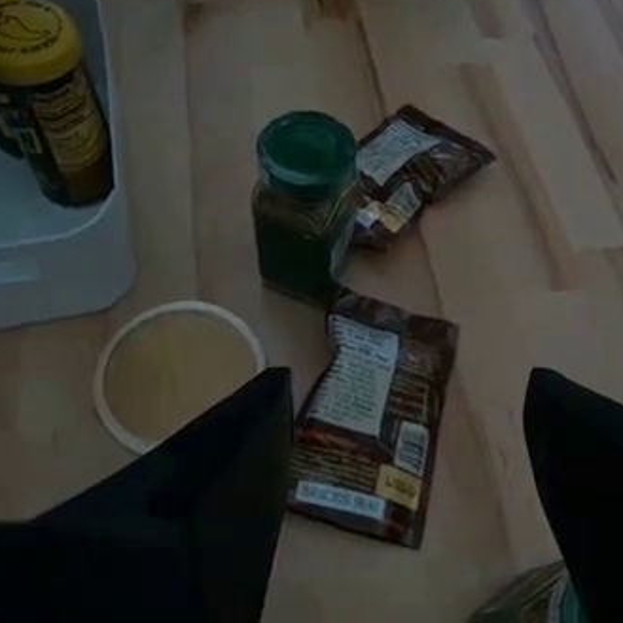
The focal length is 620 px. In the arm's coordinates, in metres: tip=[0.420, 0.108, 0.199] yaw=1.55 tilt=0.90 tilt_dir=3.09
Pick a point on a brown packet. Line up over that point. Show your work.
Brown packet: at (368, 417)
Spot straight below the gripper: (364, 556)
Error right in the picture: about 0.002 m
Error up in the picture: about 0.063 m
Picture right, in the arm's axes = (cos(yaw), sin(yaw)) = (cos(1.55), sin(1.55)) = (0.021, 1.000)
Picture up, in the arm's axes = (-sin(yaw), cos(yaw)) = (-1.000, 0.021)
Move = error right * picture right + error up * picture up = 0.002 * (0.021, 1.000) + 0.063 * (-1.000, 0.021) = (-0.063, 0.003) m
Target = tip + move = (0.420, 0.108) + (-0.063, 0.003) = (0.357, 0.111) m
Distance to move = sqrt((-0.063)^2 + 0.003^2) = 0.063 m
Lined up to begin with (within 0.02 m)? 0.063 >= 0.02, so no
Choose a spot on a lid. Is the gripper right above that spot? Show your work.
Lid: at (23, 36)
Spot straight below the gripper: (364, 556)
Error right in the picture: about -0.164 m
Error up in the picture: about 0.208 m
Picture right, in the arm's axes = (cos(yaw), sin(yaw)) = (cos(1.55), sin(1.55)) = (0.021, 1.000)
Picture up, in the arm's axes = (-sin(yaw), cos(yaw)) = (-1.000, 0.021)
Move = error right * picture right + error up * picture up = -0.164 * (0.021, 1.000) + 0.208 * (-1.000, 0.021) = (-0.211, -0.160) m
Target = tip + move = (0.420, 0.108) + (-0.211, -0.160) = (0.209, -0.052) m
Distance to move = sqrt((-0.211)^2 + (-0.160)^2) = 0.265 m
Lined up (within 0.02 m)? 0.265 >= 0.02, so no
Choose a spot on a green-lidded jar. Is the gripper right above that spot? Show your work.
Green-lidded jar: at (305, 197)
Spot straight below the gripper: (364, 556)
Error right in the picture: about -0.030 m
Error up in the picture: about 0.134 m
Picture right, in the arm's axes = (cos(yaw), sin(yaw)) = (cos(1.55), sin(1.55)) = (0.021, 1.000)
Picture up, in the arm's axes = (-sin(yaw), cos(yaw)) = (-1.000, 0.021)
Move = error right * picture right + error up * picture up = -0.030 * (0.021, 1.000) + 0.134 * (-1.000, 0.021) = (-0.135, -0.027) m
Target = tip + move = (0.420, 0.108) + (-0.135, -0.027) = (0.285, 0.081) m
Distance to move = sqrt((-0.135)^2 + (-0.027)^2) = 0.138 m
Lined up (within 0.02 m)? 0.138 >= 0.02, so no
